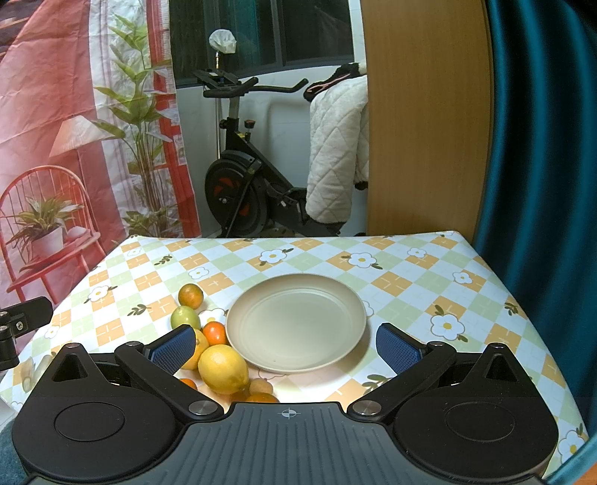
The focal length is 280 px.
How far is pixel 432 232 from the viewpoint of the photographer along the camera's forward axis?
24.54 inches

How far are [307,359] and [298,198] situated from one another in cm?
88.3

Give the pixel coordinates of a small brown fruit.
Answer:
[261, 386]

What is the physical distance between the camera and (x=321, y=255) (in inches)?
22.16

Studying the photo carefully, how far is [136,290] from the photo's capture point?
0.51m

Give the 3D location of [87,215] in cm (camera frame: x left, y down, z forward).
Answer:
(77.5, -18.1, 87.1)

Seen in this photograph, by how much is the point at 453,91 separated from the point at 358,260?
0.45 meters

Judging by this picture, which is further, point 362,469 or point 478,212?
point 478,212

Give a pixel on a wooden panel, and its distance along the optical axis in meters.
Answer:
(421, 119), 0.538 meters

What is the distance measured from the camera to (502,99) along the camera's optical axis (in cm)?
39.0

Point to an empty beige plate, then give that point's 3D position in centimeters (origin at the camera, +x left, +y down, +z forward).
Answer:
(296, 328), at (-1.3, 9.6, 39.5)

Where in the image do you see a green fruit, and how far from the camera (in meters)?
(184, 316), 0.375 meters

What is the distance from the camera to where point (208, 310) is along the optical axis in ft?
1.46

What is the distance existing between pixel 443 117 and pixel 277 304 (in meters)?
0.55

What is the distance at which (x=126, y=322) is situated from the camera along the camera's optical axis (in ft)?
1.40

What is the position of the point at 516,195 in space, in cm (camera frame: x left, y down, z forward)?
(-49.0, -14.2, 43.4)

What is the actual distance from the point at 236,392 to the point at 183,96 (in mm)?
1649

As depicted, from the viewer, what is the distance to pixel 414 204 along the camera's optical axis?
0.66 m

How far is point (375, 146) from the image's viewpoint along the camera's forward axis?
0.64 m

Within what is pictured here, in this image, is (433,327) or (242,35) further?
(242,35)

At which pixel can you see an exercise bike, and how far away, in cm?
(238, 194), 139.4 cm

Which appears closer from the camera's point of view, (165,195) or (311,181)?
(311,181)

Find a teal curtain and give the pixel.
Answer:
(541, 149)
